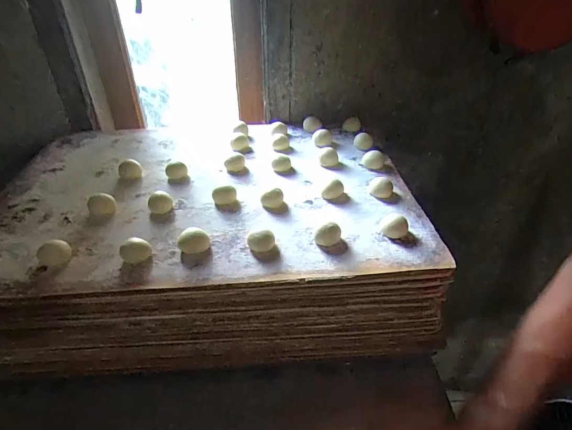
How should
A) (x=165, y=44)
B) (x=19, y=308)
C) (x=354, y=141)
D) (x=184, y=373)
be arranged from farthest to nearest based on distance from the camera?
1. (x=165, y=44)
2. (x=354, y=141)
3. (x=184, y=373)
4. (x=19, y=308)

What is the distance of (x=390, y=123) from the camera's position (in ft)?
2.61

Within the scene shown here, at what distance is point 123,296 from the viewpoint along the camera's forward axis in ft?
1.32

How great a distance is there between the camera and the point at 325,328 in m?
0.46

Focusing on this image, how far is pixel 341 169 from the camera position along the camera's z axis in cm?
59.8

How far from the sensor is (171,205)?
0.52 m

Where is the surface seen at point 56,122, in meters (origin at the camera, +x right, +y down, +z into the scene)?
(-0.485, -0.195, 0.777)

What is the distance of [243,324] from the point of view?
446 mm

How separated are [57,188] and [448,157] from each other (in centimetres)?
79.4

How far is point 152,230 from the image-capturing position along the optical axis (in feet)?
1.59

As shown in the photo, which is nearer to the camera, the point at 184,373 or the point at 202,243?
the point at 202,243

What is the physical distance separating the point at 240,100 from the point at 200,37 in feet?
0.49

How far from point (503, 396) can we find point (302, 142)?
489 mm

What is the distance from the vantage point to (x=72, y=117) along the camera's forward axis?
774mm

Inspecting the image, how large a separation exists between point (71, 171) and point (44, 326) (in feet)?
0.95

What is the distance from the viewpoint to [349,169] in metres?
0.60

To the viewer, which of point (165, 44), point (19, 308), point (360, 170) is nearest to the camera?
point (19, 308)

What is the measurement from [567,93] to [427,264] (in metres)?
0.63

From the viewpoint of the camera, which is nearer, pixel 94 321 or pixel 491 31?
pixel 94 321

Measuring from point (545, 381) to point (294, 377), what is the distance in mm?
275

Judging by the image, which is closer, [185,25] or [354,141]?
[354,141]

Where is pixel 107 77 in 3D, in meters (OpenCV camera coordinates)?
(-0.381, -0.292, 0.783)

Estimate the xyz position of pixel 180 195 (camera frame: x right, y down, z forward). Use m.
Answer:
(-0.157, -0.029, 0.546)
